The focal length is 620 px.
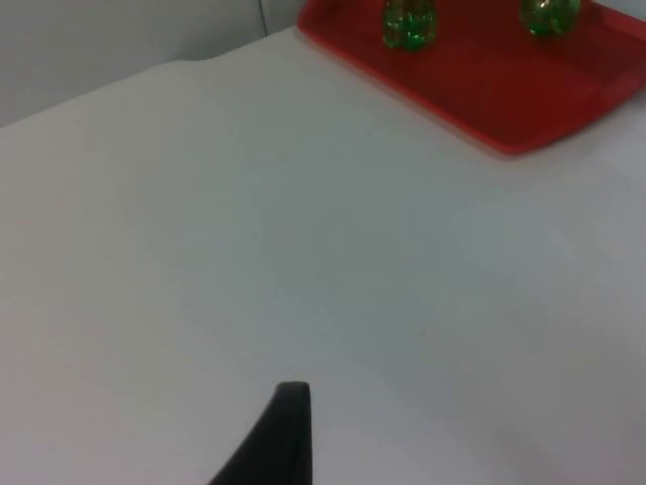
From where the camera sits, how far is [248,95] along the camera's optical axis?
676 millimetres

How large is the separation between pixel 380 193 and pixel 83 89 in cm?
37.9

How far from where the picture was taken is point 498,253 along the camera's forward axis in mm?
500

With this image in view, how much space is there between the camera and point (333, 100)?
2.146 feet

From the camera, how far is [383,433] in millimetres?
411

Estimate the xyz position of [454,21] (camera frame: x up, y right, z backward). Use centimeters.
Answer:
(26.8, 14.8, -72.2)

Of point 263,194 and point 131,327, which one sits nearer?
point 131,327

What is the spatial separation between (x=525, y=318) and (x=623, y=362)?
0.069m

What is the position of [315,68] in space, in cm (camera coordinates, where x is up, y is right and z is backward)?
(20.8, -1.3, -69.6)

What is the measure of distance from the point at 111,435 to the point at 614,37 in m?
0.626

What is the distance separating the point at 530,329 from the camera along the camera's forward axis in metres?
0.451

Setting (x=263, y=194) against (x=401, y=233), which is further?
(x=263, y=194)

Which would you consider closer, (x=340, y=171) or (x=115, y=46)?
(x=340, y=171)

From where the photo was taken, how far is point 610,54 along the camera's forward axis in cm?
65.1

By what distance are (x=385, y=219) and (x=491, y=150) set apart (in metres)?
0.129

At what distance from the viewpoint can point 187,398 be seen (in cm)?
44.3

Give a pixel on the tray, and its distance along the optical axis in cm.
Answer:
(505, 91), 62.9 cm

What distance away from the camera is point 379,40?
0.713 metres
